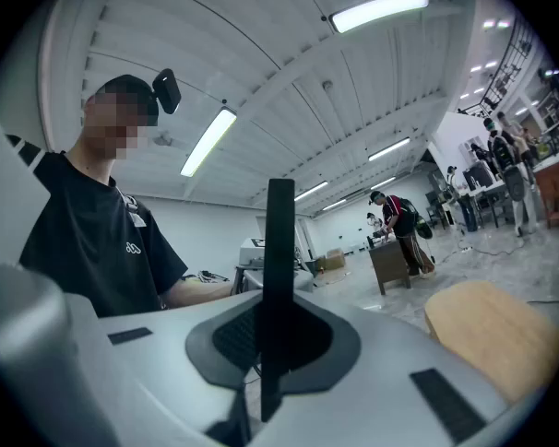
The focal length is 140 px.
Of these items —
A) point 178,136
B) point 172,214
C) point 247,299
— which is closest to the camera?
point 247,299

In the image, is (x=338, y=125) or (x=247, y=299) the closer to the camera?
(x=247, y=299)

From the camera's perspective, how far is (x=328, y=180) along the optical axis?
4240mm

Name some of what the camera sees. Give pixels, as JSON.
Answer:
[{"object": "table", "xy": [495, 336]}]

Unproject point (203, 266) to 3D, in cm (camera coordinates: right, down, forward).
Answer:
(-157.3, 90.5, 260.2)

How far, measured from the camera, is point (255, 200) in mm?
3788

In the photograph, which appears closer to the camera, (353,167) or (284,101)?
(284,101)

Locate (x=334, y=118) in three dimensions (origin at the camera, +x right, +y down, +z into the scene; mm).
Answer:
(921, -1746, 1905)

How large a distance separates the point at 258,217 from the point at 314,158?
227.4 centimetres

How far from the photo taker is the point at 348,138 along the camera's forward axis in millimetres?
2413

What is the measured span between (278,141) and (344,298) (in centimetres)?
296.5

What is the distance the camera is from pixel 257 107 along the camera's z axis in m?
1.28

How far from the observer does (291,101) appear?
148.5cm

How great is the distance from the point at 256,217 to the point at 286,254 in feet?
13.29

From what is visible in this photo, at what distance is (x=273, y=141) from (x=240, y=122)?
0.81m

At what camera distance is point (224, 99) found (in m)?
1.20

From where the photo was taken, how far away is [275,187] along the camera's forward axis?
90 millimetres

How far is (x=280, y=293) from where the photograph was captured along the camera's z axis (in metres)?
0.09
